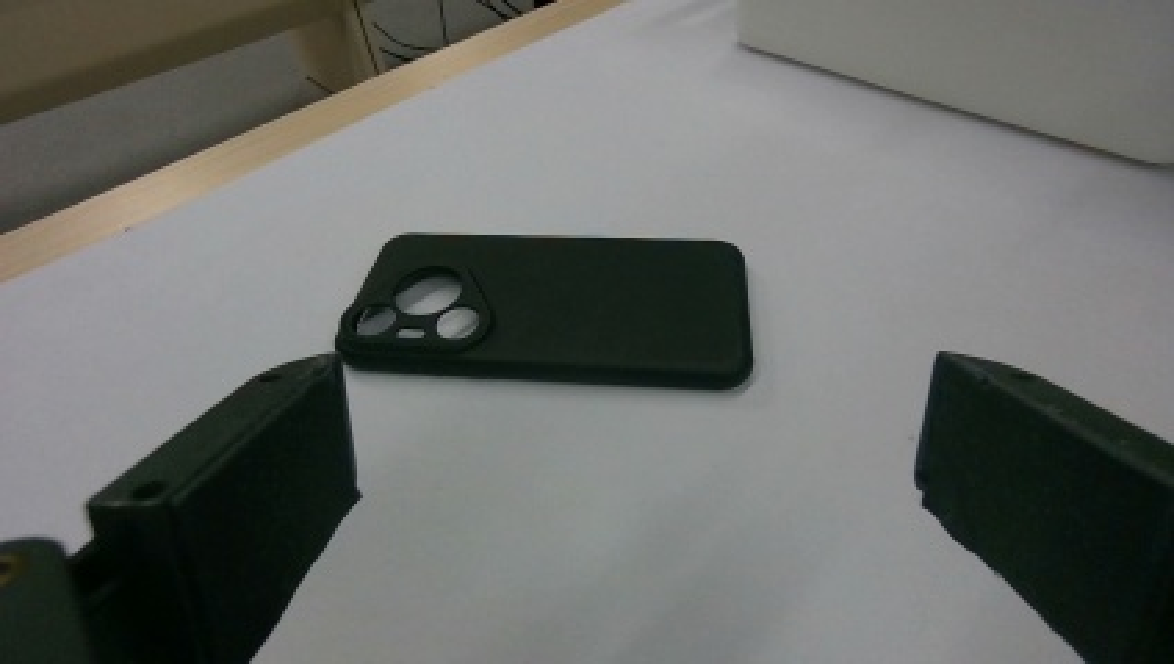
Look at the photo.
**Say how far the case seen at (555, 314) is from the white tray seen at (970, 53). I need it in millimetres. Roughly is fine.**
271

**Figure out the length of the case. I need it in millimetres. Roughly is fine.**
162

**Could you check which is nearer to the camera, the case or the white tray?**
case

